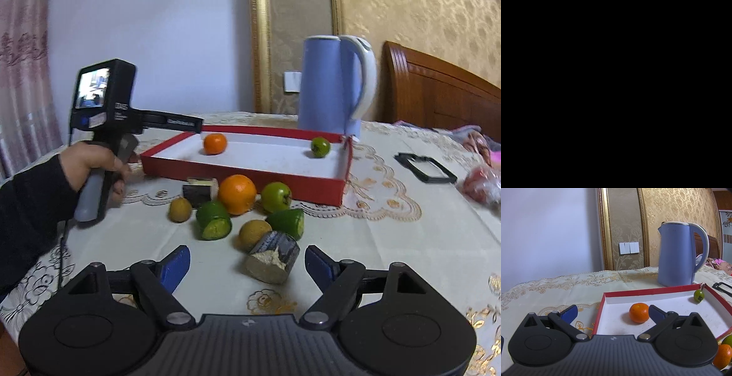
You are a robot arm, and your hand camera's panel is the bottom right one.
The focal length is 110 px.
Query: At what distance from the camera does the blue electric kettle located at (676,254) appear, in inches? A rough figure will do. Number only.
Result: 12
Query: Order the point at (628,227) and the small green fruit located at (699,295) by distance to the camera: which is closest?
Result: small green fruit located at (699,295)
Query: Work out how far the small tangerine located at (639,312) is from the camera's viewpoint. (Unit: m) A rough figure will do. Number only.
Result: 0.20
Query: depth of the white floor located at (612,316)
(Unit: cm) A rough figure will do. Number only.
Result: 24
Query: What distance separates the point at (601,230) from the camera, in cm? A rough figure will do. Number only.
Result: 72
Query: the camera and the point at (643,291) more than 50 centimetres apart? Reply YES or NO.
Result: NO
